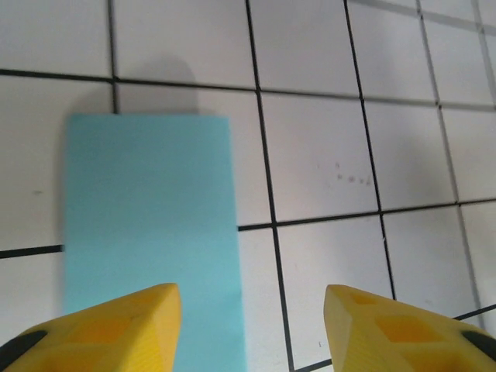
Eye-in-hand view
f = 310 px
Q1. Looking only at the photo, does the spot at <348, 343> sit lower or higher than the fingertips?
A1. Lower

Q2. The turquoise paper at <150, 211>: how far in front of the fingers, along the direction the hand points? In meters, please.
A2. 0.092 m

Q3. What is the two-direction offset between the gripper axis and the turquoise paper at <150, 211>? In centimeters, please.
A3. Left: 6.0 cm, down: 2.3 cm

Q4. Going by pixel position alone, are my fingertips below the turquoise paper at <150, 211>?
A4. Yes

